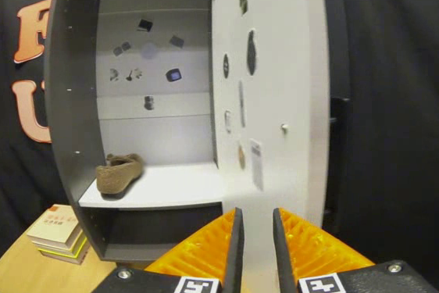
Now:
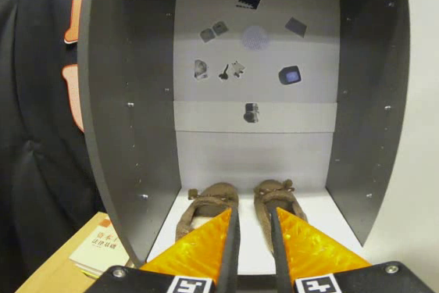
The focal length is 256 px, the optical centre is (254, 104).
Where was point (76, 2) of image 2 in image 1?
[24, 29]
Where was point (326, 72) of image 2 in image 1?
[199, 71]
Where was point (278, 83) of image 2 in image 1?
[166, 81]
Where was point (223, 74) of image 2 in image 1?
[129, 77]
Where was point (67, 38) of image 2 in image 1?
[16, 58]
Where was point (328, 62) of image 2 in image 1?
[200, 64]
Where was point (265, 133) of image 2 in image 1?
[160, 117]
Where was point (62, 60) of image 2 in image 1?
[12, 77]
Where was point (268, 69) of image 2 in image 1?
[158, 72]
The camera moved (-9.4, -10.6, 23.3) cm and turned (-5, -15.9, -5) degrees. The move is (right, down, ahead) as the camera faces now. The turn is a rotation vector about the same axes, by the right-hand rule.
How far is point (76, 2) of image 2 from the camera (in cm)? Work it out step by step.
Same point in image 1: (24, 29)
Lens distortion: too large to triangulate
Depth by eye ≈ 68.6 cm
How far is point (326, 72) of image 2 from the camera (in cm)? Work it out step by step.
Same point in image 1: (199, 71)
Lens distortion: too large to triangulate
Depth by eye ≈ 51.6 cm
